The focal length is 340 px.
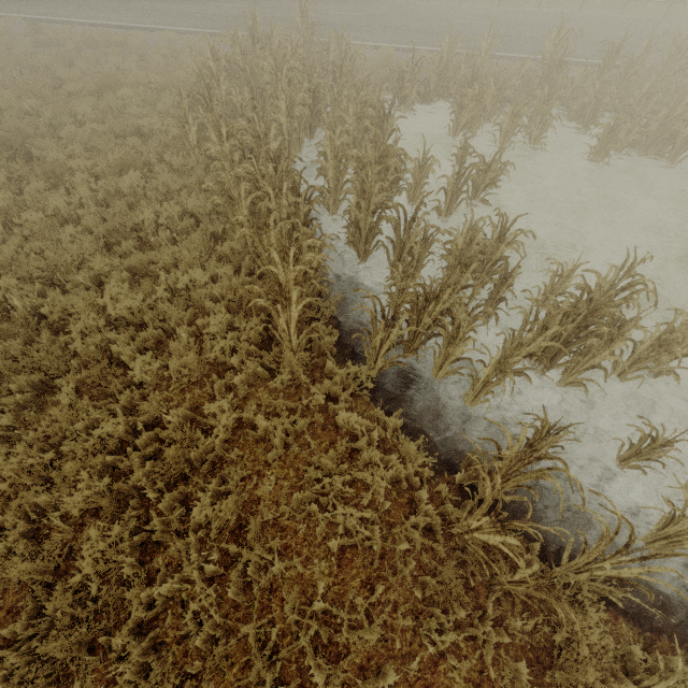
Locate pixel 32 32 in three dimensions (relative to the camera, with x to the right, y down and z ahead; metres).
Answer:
(-12.43, -12.43, 13.73)

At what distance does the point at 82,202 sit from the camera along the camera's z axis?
26.3 feet

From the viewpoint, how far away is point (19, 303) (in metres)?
5.86

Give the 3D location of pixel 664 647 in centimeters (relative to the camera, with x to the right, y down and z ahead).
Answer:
(346, 328, 371)

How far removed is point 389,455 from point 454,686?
2.39m

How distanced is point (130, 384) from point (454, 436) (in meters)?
5.08

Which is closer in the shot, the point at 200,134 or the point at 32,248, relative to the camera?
the point at 32,248

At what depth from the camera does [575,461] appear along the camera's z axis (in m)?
5.04

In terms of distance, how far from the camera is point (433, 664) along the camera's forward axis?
361 cm

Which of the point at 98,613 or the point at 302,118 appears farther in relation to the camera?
the point at 302,118

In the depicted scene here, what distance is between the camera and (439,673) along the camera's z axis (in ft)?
11.7

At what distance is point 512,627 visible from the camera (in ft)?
12.2

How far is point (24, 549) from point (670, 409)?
9307mm

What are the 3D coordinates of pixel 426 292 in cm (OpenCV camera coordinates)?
(110, -68, 461)

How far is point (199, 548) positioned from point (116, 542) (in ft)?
2.94

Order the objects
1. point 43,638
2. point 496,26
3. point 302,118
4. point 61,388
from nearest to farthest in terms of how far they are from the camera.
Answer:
point 43,638
point 61,388
point 302,118
point 496,26

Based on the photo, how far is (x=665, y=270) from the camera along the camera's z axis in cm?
798

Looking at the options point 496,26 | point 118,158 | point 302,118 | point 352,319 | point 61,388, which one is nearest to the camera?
point 61,388

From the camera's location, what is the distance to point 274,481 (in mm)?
4520

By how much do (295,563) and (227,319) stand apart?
382 cm

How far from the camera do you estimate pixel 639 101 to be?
10.4 m

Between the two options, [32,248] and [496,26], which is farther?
[496,26]

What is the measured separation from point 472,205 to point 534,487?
6717mm
